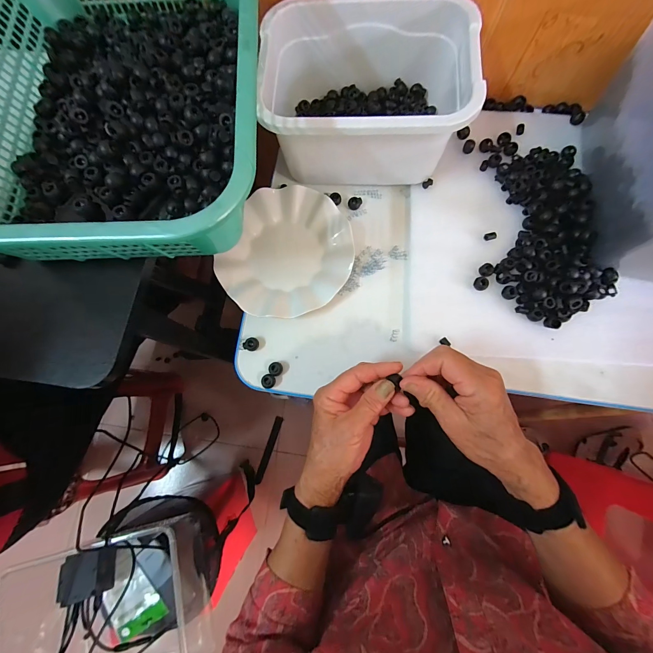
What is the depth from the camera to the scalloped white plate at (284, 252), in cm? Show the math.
Edge pixels: (213, 256), (355, 255)
True size across the view ≈ 19.0 cm
Size in pixels = √((355 − 213)² + (256 − 255)²) = 142 px
Focal length ≈ 300 px
Distance from the camera = focal length × true size / size in pixels = 300 × 19.0 / 142 = 40.1 cm
